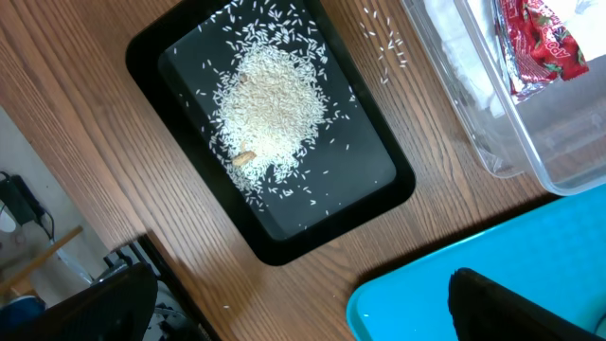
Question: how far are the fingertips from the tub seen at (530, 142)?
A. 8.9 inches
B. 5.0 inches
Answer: A. 8.9 inches

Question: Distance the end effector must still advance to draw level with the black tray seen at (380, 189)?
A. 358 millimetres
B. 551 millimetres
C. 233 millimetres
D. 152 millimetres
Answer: C. 233 millimetres

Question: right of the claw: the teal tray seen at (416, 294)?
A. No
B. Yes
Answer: B. Yes

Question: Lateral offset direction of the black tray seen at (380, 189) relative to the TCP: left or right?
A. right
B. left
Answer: A. right

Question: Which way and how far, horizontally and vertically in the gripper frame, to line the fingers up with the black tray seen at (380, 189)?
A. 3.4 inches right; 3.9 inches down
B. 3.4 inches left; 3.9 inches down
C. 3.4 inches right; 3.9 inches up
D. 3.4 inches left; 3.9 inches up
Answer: A. 3.4 inches right; 3.9 inches down

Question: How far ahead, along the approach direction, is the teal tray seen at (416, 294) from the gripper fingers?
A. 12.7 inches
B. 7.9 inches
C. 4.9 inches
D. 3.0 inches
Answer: B. 7.9 inches

